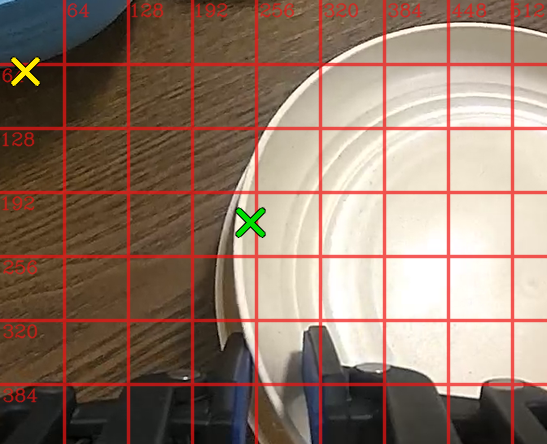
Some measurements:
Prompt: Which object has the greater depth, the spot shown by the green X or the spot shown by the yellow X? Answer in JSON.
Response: {"estimate": "spot shown by the yellow X"}

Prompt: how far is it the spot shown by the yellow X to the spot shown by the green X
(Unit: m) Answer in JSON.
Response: {"estimate_m": 0.157}

